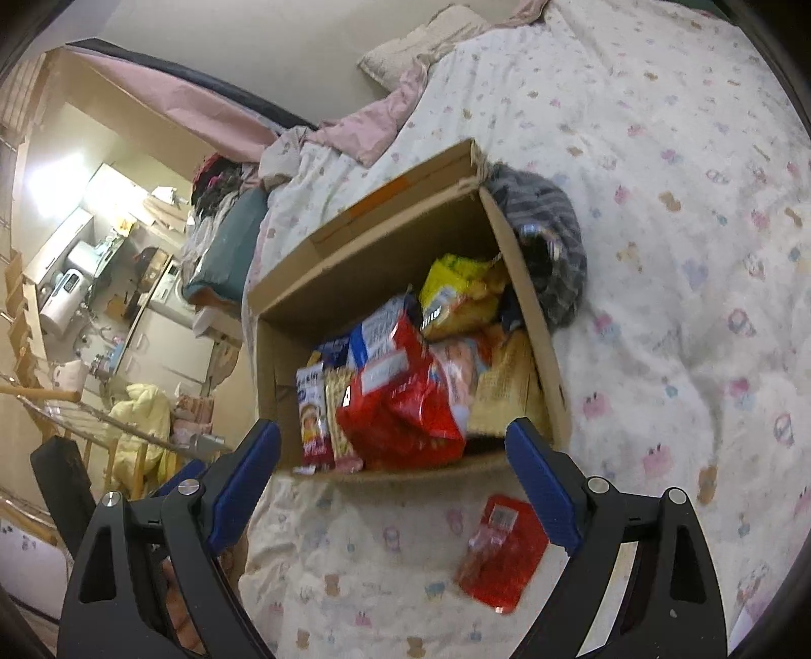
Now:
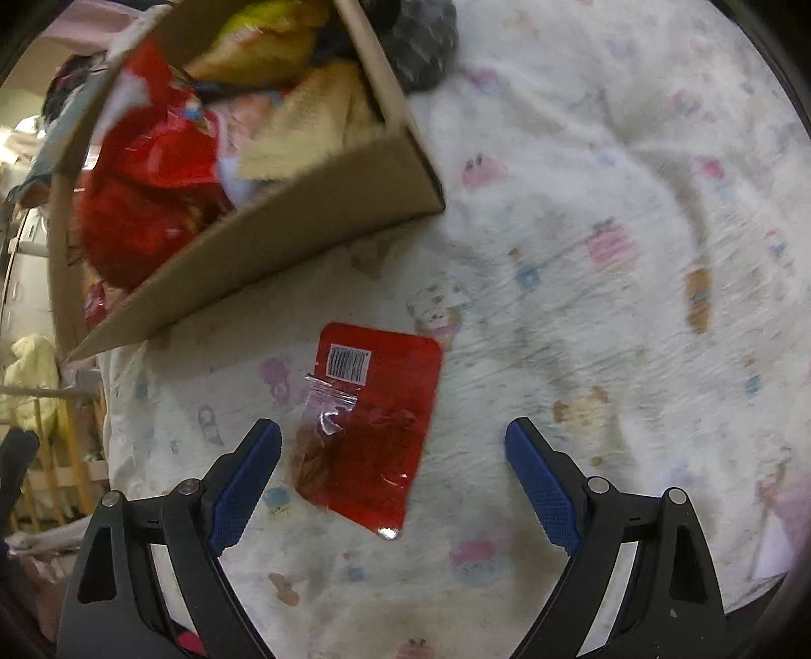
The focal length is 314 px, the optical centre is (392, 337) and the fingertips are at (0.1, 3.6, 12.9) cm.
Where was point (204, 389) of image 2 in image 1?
[393, 516]
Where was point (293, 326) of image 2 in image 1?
[471, 492]
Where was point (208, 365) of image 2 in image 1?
[400, 502]
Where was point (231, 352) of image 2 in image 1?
[422, 498]
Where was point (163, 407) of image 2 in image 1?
[345, 518]
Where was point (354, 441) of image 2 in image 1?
[499, 560]
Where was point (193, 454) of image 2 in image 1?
[371, 555]
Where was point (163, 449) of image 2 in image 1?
[337, 546]
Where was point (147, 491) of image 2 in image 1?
[298, 569]
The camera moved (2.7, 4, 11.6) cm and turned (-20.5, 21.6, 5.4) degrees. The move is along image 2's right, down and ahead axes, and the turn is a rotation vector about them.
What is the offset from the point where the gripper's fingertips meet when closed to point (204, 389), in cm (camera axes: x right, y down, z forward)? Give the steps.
Match in image 1: (393, 516)
Lens distortion: too large to triangulate
Estimated depth ≈ 17.5 cm
Right of the camera ≈ -12.2 cm
Down from the camera ≈ 3.4 cm
From the fingertips = (right, down, depth) − fingertips = (-12.2, 3.4, 17.5) − (0.1, 3.6, 12.9) = (-12.3, -0.2, 4.6) cm
Is that point where the fingertips would close? no
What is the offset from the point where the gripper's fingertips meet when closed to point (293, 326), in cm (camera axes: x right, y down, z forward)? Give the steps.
Match in image 1: (471, 492)
Lens distortion: too large to triangulate
Estimated depth ≈ 15.4 cm
Right of the camera ≈ -5.0 cm
Down from the camera ≈ -0.6 cm
From the fingertips = (right, down, depth) − fingertips = (-5.0, -0.6, 15.4) − (0.1, 3.6, 12.9) = (-5.1, -4.2, 2.5) cm
Is that point where the fingertips would close? no
